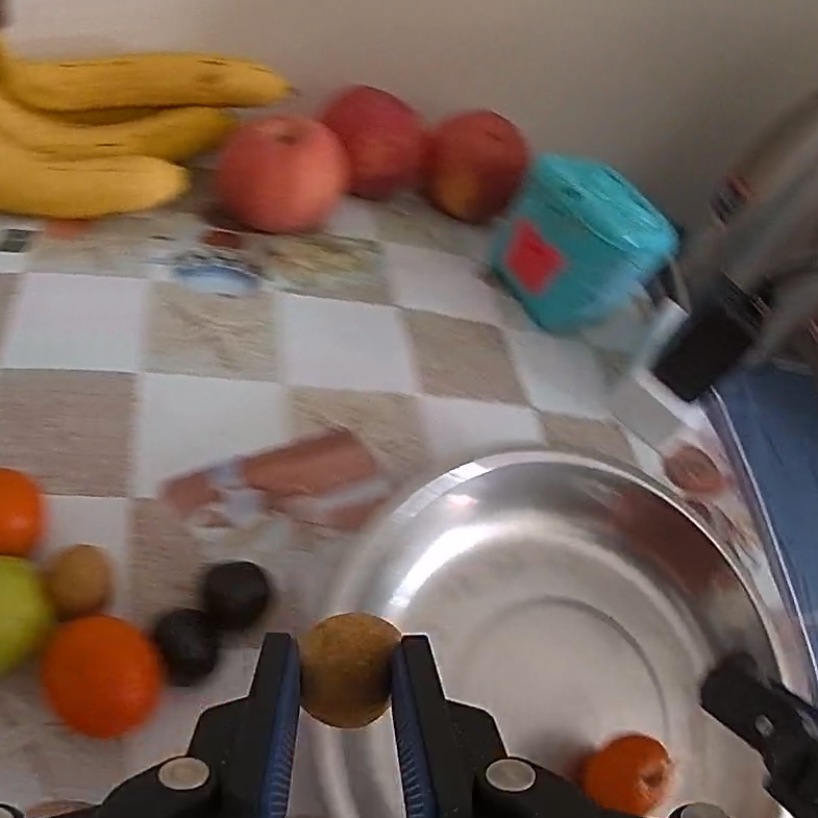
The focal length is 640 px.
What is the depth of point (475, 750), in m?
0.09
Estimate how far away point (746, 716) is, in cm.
16.1
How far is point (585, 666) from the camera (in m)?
0.26
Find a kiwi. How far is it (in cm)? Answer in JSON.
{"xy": [348, 670], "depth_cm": 12.0}
